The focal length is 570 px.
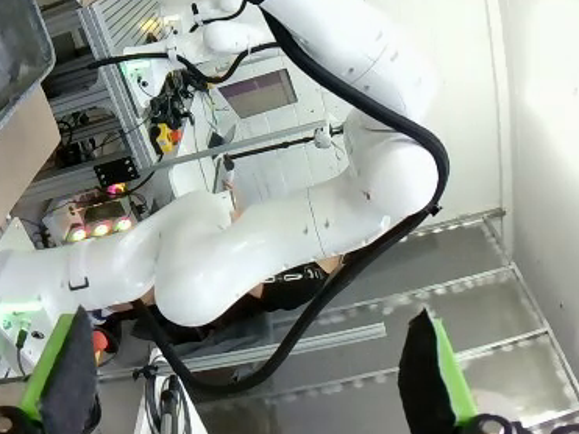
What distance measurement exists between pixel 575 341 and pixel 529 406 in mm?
475

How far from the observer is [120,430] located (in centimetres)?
106.1

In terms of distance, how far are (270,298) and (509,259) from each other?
1964mm

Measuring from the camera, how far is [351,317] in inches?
149.63

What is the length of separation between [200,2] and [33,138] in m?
2.173

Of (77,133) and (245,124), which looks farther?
(245,124)

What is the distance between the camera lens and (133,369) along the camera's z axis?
47.17 inches

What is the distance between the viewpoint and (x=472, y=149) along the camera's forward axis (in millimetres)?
3767

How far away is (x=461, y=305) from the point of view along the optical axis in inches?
146.17

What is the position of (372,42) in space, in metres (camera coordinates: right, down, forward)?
(0.088, -0.178, 0.565)

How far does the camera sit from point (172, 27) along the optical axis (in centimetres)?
237.6

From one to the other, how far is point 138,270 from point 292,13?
0.461 meters

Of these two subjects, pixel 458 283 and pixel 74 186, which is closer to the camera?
pixel 74 186

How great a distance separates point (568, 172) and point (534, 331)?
110.7 cm

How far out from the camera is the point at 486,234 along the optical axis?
4.083m

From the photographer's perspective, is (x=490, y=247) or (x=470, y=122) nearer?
(x=470, y=122)

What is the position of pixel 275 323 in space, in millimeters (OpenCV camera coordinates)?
(-68, 571, 3000)

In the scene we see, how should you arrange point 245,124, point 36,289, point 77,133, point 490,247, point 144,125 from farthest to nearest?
1. point 490,247
2. point 245,124
3. point 77,133
4. point 144,125
5. point 36,289

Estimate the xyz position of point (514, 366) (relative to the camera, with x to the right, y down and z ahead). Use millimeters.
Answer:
(1414, 929, 3284)

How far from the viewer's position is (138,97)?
1.886m

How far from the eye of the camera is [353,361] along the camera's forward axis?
140.55 inches

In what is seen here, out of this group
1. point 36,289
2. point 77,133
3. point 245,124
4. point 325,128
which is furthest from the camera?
point 245,124

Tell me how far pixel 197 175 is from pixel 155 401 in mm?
1303
